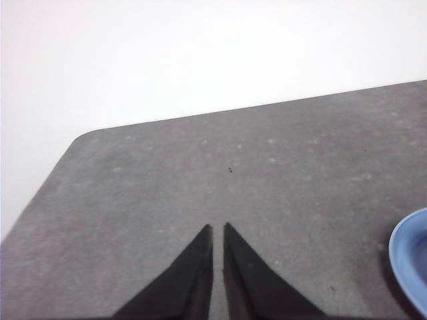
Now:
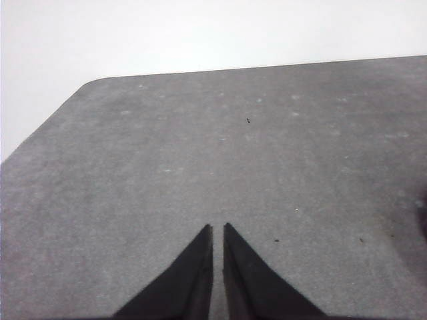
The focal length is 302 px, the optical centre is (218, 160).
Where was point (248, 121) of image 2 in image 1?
[230, 170]
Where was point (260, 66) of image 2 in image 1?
[238, 108]
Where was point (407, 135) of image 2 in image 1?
[370, 175]
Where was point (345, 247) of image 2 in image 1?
[319, 297]
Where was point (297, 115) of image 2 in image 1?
[274, 160]
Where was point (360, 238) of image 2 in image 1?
[331, 286]
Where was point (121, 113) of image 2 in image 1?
[113, 170]
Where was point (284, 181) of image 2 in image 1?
[265, 233]
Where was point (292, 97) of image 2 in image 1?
[268, 141]
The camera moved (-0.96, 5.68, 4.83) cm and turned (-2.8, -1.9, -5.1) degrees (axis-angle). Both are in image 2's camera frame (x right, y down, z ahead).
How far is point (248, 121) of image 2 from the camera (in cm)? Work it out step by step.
Match in image 1: (230, 170)
Lens distortion: small
Without the rotation = (230, 170) rotated by (2.8, 1.9, 5.1) degrees = (240, 157)
Parallax in y = 157 - 121 = 36 px
Pixels from centre = 157 - 160 = -3 px
Depth = (focal length · move down - pixels from centre · move ahead) / parallax = (302 · 5.68 - (-3) · 4.83) / 36 = (1715.36 - (-14.49)) / 36 = 1729.85 / 36 = 48.1 cm
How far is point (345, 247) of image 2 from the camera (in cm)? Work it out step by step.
Match in image 1: (319, 297)
Lens distortion: small
Without the rotation = (319, 297) rotated by (2.8, 1.9, 5.1) degrees = (316, 290)
Parallax in y = 290 - 247 = 43 px
Pixels from centre = 290 - 160 = 130 px
Depth = (focal length · move down - pixels from centre · move ahead) / parallax = (302 · 5.68 - 130 · 4.83) / 43 = (1715.36 - 627.9) / 43 = 1087.46 / 43 = 25.3 cm
